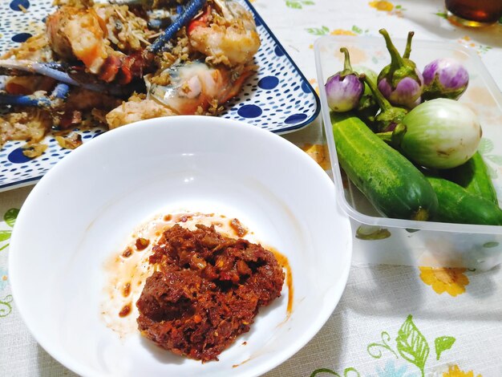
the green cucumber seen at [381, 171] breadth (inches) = 1.3
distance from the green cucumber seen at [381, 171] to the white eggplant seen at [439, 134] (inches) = 1.9
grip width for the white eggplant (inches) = 1.7
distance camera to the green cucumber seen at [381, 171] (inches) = 13.1
